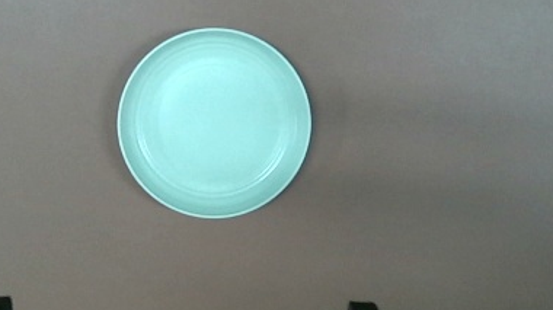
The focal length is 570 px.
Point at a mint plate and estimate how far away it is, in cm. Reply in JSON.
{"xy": [216, 124], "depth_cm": 60.5}
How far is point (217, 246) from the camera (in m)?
0.631
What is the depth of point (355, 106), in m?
0.611
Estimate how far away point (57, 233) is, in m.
0.624
